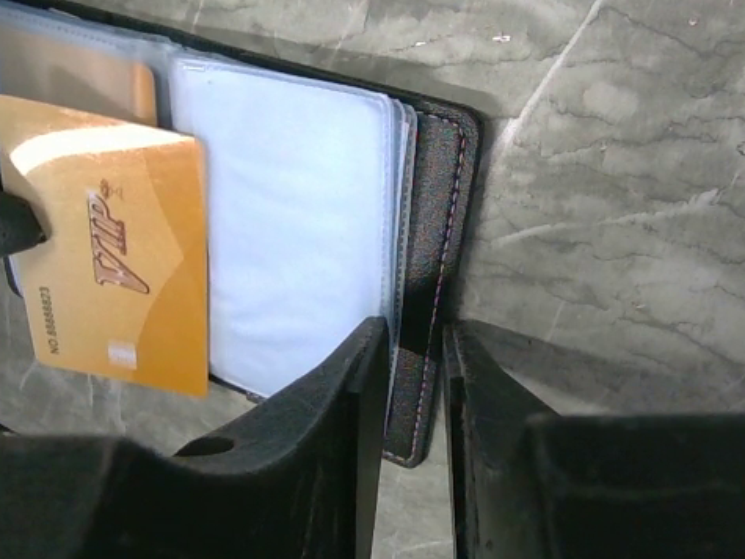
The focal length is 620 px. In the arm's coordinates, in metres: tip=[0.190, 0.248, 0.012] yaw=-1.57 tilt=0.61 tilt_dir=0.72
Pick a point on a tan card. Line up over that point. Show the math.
Tan card: at (76, 73)
Spot straight below the gripper: (427, 326)
Gap right in the image ~ -0.091 m
Gap up in the image ~ 0.054 m
Image right, in the arm's axes = (cos(yaw), sin(yaw)) = (cos(-1.57), sin(-1.57)) = (0.001, -1.000)
Image up, in the arm's axes = (-sin(yaw), cos(yaw)) = (1.000, 0.001)
Move = gap right * image right + gap up * image up = -0.091 * (0.001, -1.000) + 0.054 * (1.000, 0.001) = (0.054, 0.091) m
New position = tip + move = (0.190, 0.248) + (0.054, 0.091) = (0.244, 0.339) m
Distance to move = sqrt(0.054**2 + 0.091**2) = 0.106 m
Lined up already (within 0.02 m)? 0.106 >= 0.02, so no
